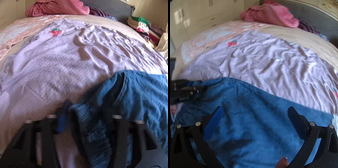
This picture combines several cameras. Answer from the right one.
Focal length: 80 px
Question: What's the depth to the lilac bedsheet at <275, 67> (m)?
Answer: around 0.254 metres

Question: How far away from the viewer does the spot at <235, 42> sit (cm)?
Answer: around 38.7 centimetres

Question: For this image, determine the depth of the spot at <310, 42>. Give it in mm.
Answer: around 500 millimetres

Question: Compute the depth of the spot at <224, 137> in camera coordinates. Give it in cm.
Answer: around 13.1 centimetres

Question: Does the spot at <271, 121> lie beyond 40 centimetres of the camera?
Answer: no

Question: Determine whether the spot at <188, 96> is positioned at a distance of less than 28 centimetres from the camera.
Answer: yes

